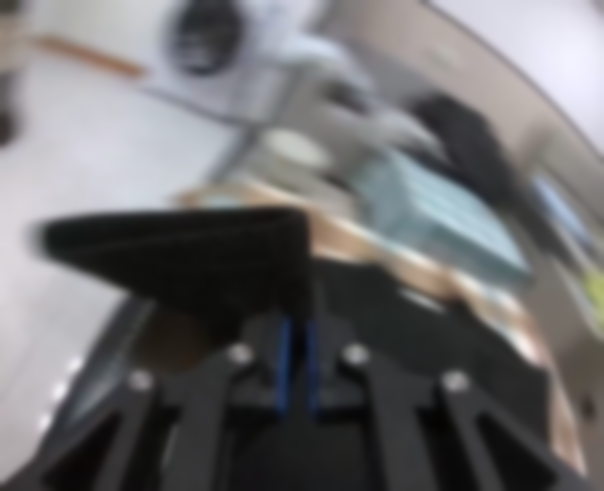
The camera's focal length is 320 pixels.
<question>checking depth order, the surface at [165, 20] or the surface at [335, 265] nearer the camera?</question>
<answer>the surface at [335, 265]</answer>
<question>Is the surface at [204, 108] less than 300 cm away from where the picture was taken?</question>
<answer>yep</answer>
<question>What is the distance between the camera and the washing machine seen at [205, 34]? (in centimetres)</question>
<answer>138 cm</answer>
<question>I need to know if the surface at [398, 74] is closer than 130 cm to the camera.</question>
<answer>nope</answer>
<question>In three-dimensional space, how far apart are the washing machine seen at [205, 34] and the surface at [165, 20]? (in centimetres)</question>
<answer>28 cm</answer>
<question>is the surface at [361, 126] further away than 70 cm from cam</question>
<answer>yep</answer>
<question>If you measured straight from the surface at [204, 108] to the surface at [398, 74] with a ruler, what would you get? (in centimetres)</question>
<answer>138 cm</answer>
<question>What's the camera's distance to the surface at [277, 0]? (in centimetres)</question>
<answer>127 cm</answer>
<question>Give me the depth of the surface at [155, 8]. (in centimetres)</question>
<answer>130 cm</answer>
